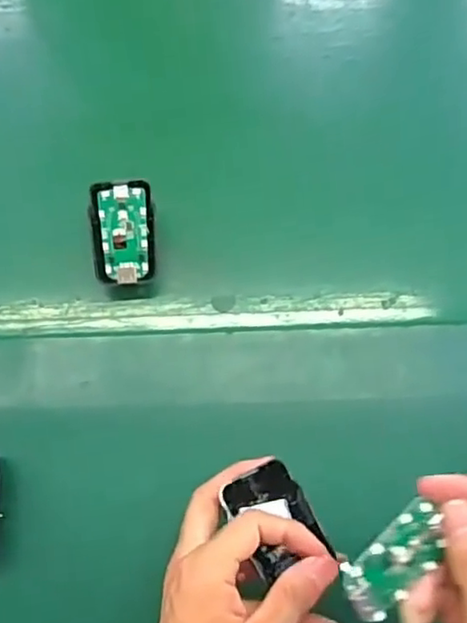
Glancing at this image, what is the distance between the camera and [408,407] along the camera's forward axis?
0.427m

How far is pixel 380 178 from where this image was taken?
0.712 meters

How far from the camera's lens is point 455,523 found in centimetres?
30.5

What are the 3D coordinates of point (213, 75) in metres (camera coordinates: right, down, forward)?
(-0.024, -0.246, 0.701)

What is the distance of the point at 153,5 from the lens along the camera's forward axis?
669 millimetres

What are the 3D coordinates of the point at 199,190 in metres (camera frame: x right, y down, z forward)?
(-0.041, -0.133, 0.739)

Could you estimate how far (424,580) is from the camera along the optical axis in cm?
29.6

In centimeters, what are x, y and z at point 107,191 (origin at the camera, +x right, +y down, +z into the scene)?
(-8.7, -7.9, 43.6)

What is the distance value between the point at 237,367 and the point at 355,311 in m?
0.094

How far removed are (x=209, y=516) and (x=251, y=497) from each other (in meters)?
0.026

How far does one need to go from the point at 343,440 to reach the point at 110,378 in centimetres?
16.2

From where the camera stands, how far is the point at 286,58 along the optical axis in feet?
2.276

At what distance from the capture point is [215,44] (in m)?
0.688

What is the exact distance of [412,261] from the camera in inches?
28.37

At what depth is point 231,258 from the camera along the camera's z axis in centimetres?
75.3

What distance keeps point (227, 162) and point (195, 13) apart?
151mm
